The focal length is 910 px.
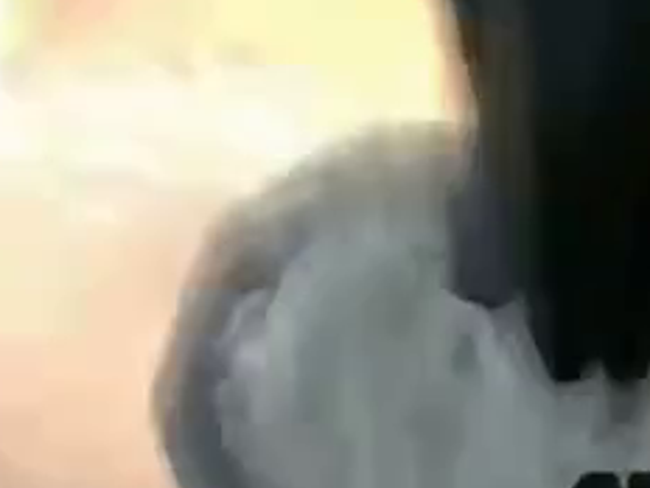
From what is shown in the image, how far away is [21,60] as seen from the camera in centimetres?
28.4

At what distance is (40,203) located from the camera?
0.25 meters

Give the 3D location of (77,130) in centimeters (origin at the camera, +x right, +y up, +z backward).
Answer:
(-6.3, 2.9, -26.7)

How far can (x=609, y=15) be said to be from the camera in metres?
0.08

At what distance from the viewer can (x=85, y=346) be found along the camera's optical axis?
8.85 inches

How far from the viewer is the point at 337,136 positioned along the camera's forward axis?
0.867 feet

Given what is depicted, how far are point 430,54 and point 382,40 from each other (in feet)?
0.05

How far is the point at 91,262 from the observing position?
24.0 cm

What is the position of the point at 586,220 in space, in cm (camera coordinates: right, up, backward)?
(2.7, 0.3, -9.0)

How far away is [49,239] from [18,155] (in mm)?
30

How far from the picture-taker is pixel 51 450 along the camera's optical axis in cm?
20.9

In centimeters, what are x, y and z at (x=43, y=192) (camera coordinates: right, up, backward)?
(-6.8, 1.2, -25.4)

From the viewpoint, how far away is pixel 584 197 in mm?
88

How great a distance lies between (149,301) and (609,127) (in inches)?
6.48

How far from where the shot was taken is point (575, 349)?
10.2 centimetres

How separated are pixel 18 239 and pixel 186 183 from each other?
0.137 feet
